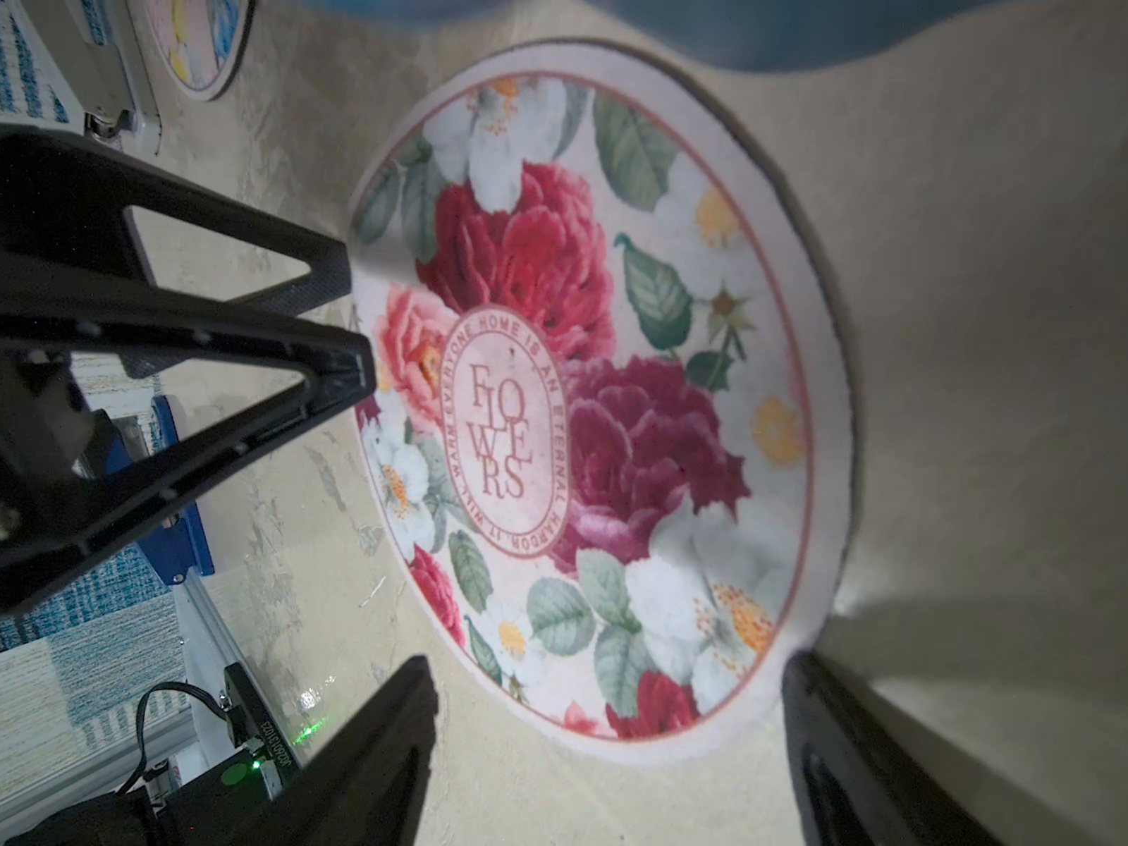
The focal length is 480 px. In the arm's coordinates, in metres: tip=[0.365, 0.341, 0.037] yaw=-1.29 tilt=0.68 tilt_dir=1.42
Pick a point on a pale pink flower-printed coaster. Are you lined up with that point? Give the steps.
Pale pink flower-printed coaster: pixel (606, 421)
Spot straight below the gripper: (676, 625)
Gap right in the image ≈ -0.020 m
Gap up in the image ≈ 0.045 m
Image right, in the arm's axes = (cos(yaw), sin(yaw)) = (cos(-1.29), sin(-1.29)) = (0.277, -0.961)
Image up, in the arm's axes = (-sin(yaw), cos(yaw)) = (0.961, 0.277)
Move = gap right × image right + gap up × image up = -0.020 × (0.277, -0.961) + 0.045 × (0.961, 0.277) = (0.038, 0.032) m
Target = tip + move = (0.365, 0.341) + (0.038, 0.032) = (0.403, 0.373) m
Length of the move = √(0.038² + 0.032²) = 0.050 m
Lined up (within 0.02 m)? 0.050 ≥ 0.02, so no
